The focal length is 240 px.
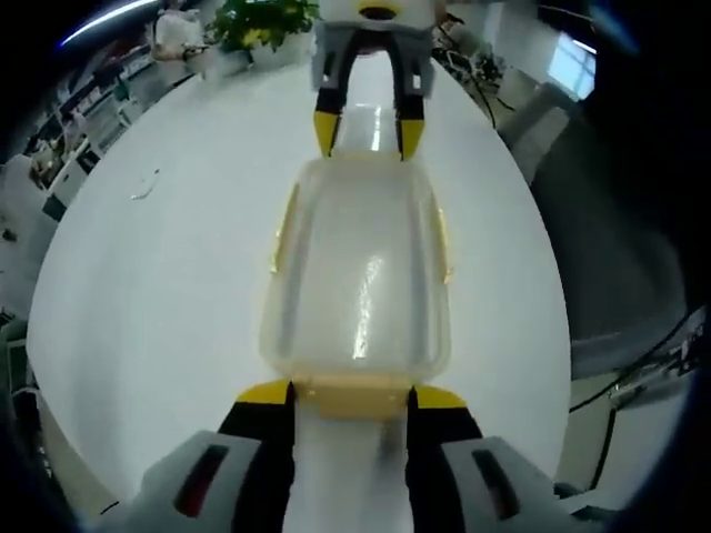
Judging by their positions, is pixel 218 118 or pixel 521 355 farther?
pixel 218 118

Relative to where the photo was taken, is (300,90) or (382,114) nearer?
(382,114)

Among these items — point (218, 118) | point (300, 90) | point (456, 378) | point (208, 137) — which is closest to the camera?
point (456, 378)

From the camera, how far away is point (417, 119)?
0.16 m

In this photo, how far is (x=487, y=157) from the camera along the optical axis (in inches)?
10.81

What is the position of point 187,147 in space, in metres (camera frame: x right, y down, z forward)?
(-0.291, -0.225, 0.291)

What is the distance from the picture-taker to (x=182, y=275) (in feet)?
0.62

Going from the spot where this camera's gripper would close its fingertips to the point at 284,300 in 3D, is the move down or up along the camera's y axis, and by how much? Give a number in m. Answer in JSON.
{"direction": "up", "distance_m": 0.030}

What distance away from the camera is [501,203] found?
0.765ft

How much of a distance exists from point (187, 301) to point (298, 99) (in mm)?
391

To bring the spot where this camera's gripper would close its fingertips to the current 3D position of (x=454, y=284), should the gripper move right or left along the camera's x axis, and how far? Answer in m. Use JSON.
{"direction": "right", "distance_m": 0.090}

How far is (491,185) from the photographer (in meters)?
0.25

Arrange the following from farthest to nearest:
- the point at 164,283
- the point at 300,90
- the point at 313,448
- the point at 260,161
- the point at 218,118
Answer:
the point at 300,90 → the point at 218,118 → the point at 260,161 → the point at 164,283 → the point at 313,448

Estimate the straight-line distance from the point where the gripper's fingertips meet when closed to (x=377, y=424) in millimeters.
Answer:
63

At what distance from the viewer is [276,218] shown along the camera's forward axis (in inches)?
8.45

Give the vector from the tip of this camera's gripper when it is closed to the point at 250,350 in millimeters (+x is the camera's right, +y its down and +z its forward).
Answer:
(-77, 8, 39)

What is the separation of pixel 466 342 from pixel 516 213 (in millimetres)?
178

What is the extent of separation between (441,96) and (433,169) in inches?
12.03

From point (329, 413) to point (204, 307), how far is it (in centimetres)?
14.2

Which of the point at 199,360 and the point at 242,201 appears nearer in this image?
the point at 199,360

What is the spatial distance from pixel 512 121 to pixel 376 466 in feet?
1.77

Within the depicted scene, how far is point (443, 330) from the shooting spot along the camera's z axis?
0.17 m

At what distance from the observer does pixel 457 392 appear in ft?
0.50

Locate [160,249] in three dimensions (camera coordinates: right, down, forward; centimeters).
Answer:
(-22.1, -2.9, 20.2)

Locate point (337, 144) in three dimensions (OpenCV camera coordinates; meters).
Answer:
(-0.020, -0.165, 0.266)

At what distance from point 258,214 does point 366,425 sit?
0.21 metres

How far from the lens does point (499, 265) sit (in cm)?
19.7
